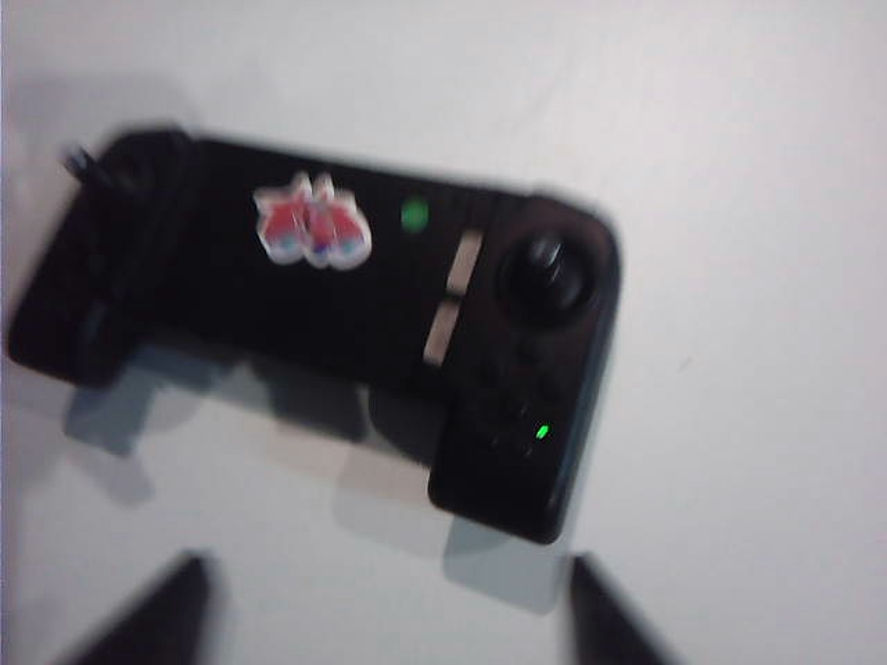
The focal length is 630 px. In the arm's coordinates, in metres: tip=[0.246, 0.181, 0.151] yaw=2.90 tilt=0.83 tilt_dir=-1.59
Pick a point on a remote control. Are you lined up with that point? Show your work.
Remote control: pixel (463, 297)
Spot straight below the gripper: (496, 540)
Offset right in the picture ≈ -0.012 m
Offset up in the picture ≈ 0.074 m
Picture right, in the arm's axes = (cos(yaw), sin(yaw)) = (cos(2.90), sin(2.90)) = (-0.971, 0.239)
Picture up, in the arm's axes = (-sin(yaw), cos(yaw)) = (-0.239, -0.971)
Move = offset right × picture right + offset up × picture up = -0.012 × (-0.971, 0.239) + 0.074 × (-0.239, -0.971) = (-0.006, -0.075) m
Target = tip + move = (0.246, 0.181) + (-0.006, -0.075) = (0.240, 0.106) m
Length of the move = √((-0.006)² + (-0.075)²) = 0.075 m
Lined up (within 0.02 m)? 0.075 ≥ 0.02, so no
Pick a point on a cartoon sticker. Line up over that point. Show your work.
Cartoon sticker: pixel (315, 225)
Spot straight below the gripper: (496, 540)
Offset right in the picture ≈ -0.069 m
Offset up in the picture ≈ 0.105 m
Picture right, in the arm's axes = (cos(yaw), sin(yaw)) = (cos(2.90), sin(2.90)) = (-0.971, 0.239)
Picture up, in the arm's axes = (-sin(yaw), cos(yaw)) = (-0.239, -0.971)
Move = offset right × picture right + offset up × picture up = -0.069 × (-0.971, 0.239) + 0.105 × (-0.239, -0.971) = (0.042, -0.118) m
Target = tip + move = (0.246, 0.181) + (0.042, -0.118) = (0.288, 0.063) m
Length of the move = √(0.042² + (-0.118)²) = 0.125 m
Lined up before the move (within 0.02 m)? 0.125 ≥ 0.02, so no
